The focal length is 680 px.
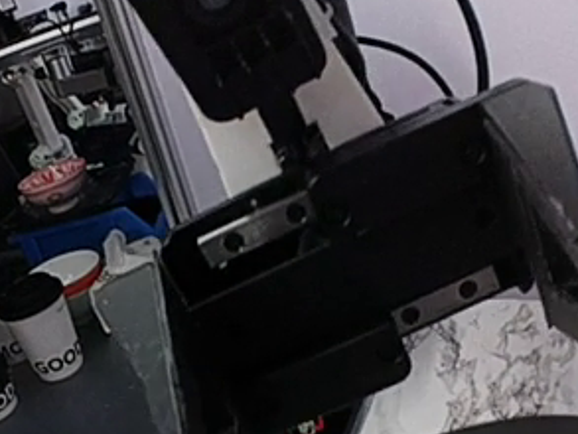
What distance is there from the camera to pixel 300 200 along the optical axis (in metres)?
0.192

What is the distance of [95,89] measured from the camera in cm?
132.4

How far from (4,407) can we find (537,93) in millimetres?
747

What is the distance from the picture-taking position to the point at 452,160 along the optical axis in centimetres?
17.8

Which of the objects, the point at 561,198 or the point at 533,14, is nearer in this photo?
the point at 561,198

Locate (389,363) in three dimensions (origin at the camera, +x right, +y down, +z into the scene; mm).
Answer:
(30, 43, 197)

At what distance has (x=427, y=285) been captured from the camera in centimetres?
19.9

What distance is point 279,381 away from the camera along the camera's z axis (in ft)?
0.645

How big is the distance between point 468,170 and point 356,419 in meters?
0.491

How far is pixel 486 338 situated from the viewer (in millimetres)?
696

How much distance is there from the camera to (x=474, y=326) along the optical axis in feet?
2.361

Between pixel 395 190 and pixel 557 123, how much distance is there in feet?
0.156

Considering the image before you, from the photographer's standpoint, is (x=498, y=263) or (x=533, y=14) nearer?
(x=498, y=263)

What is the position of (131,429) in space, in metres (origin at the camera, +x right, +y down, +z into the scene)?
(-0.165, 0.222, 0.676)

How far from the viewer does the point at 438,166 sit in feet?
0.586

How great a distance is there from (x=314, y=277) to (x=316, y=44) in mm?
65

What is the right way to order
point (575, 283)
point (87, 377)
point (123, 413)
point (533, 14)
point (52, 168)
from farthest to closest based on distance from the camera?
point (52, 168) → point (87, 377) → point (123, 413) → point (533, 14) → point (575, 283)

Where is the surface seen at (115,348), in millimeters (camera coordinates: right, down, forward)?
(-220, 165, 831)

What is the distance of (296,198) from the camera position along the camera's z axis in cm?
19.3

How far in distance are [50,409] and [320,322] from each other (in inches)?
25.22

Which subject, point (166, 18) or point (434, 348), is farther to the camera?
point (434, 348)

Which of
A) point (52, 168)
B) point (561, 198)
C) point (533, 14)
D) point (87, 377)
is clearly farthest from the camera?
point (52, 168)

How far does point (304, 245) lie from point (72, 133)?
128.0cm
